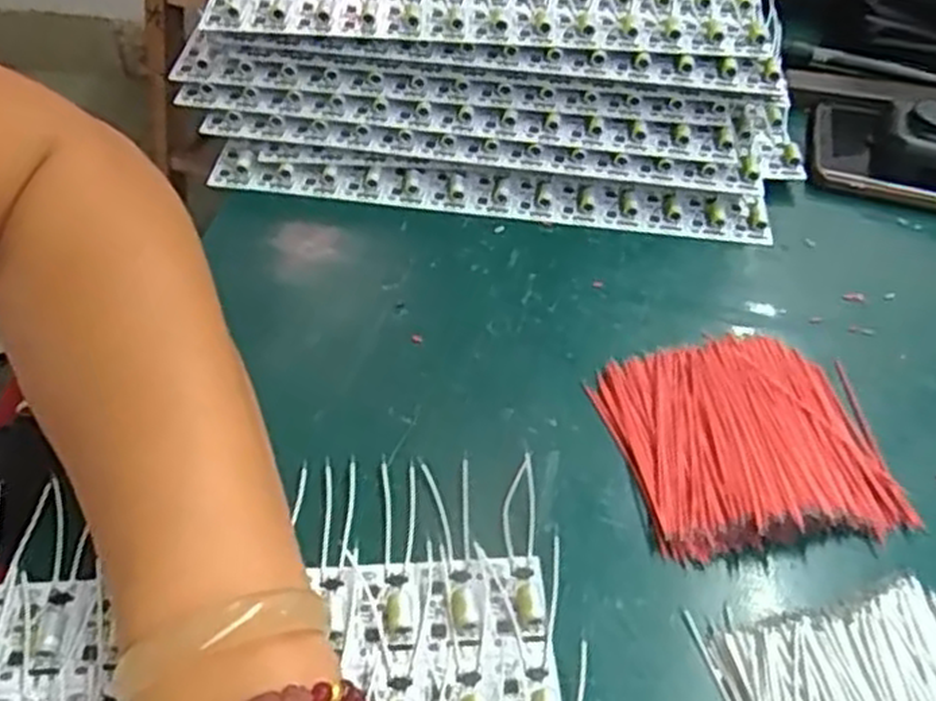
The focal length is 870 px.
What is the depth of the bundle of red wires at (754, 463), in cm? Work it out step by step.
Edge pixels: (586, 387), (921, 524)
True size ~ 14.6 cm
Size in the image = sqrt((921 - 586)**2 + (524 - 387)**2) = 362 px
Depth = focal length * true size / size in the image = 870 * 14.6 / 362 = 35.1 cm
